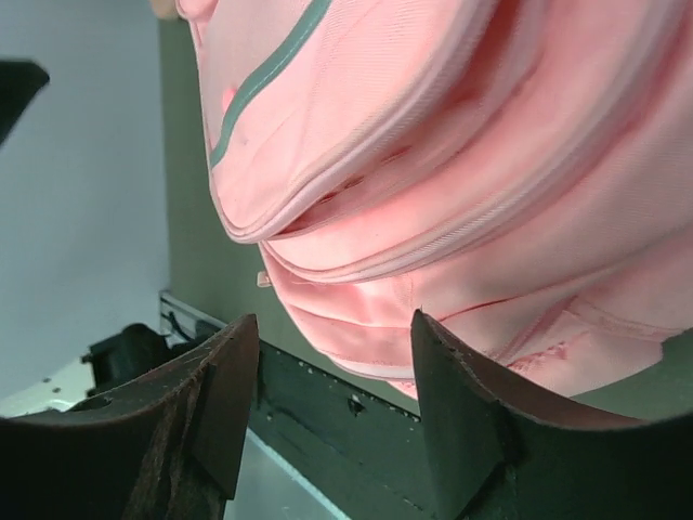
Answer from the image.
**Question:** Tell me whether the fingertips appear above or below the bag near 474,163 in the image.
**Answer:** below

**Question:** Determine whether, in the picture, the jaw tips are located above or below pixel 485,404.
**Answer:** above

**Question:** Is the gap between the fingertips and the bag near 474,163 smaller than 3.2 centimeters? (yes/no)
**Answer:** no

